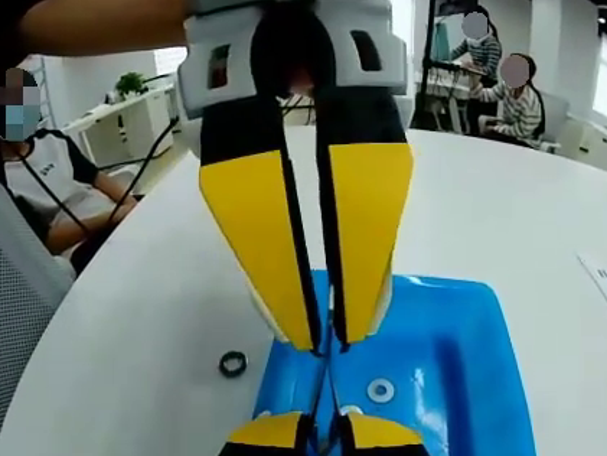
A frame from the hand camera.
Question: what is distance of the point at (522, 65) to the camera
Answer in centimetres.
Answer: Approximately 132.5 cm.

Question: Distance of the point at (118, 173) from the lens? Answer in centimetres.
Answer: Its depth is about 95.9 cm.

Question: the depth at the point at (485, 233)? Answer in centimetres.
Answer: About 29.6 cm from the camera.

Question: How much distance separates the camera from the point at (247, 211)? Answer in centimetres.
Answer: It's roughly 6.9 cm from the lens.

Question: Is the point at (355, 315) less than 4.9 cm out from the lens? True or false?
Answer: false

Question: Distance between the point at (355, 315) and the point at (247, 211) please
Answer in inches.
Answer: Around 1.3 in.

